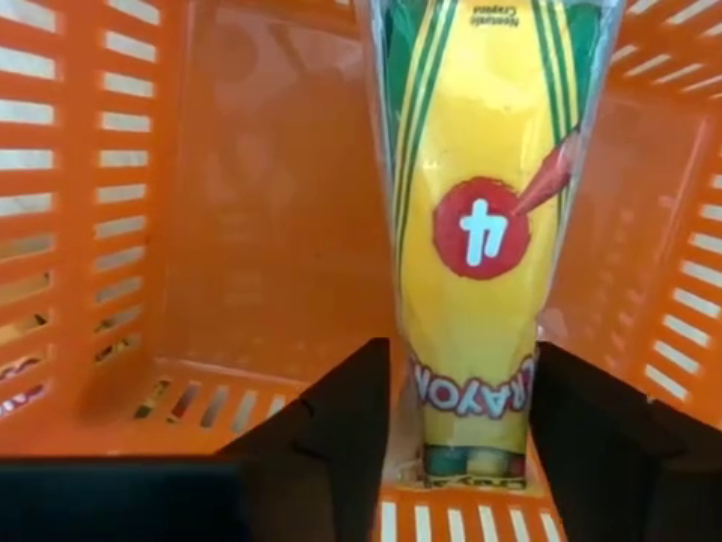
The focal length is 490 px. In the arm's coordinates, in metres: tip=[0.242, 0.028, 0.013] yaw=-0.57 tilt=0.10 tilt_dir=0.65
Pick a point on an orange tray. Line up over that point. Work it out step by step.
Orange tray: at (92, 226)
Where the gripper would land: (455, 356)
Error right in the image ≈ -0.107 m
Error up in the image ≈ 0.021 m
Image right, in the arm's axes = (cos(yaw), sin(yaw)) = (cos(-0.57), sin(-0.57)) = (0.842, -0.540)
Image up, in the arm's axes = (-sin(yaw), cos(yaw)) = (0.540, 0.842)
Move = error right * image right + error up * image up = -0.107 * (0.842, -0.540) + 0.021 * (0.540, 0.842) = (-0.079, 0.075) m
Goal = tip + move = (0.242, 0.028) + (-0.079, 0.075) = (0.163, 0.103) m
Length of the move = sqrt((-0.079)^2 + 0.075^2) = 0.109 m
Lined up already (within 0.02 m)? 0.109 >= 0.02, so no
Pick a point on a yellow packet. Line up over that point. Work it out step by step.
Yellow packet: at (485, 226)
Where the gripper would land: (455, 356)
Error right in the image ≈ 0.000 m
Error up in the image ≈ 0.034 m
Image right, in the arm's axes = (cos(yaw), sin(yaw)) = (cos(-0.57), sin(-0.57)) = (0.842, -0.540)
Image up, in the arm's axes = (-sin(yaw), cos(yaw)) = (0.540, 0.842)
Move = error right * image right + error up * image up = 0.000 * (0.842, -0.540) + 0.034 * (0.540, 0.842) = (0.018, 0.029) m
Goal = tip + move = (0.242, 0.028) + (0.018, 0.029) = (0.260, 0.057) m
Length of the move = sqrt(0.018^2 + 0.029^2) = 0.034 m
Lined up already (within 0.02 m)? 0.034 >= 0.02, so no
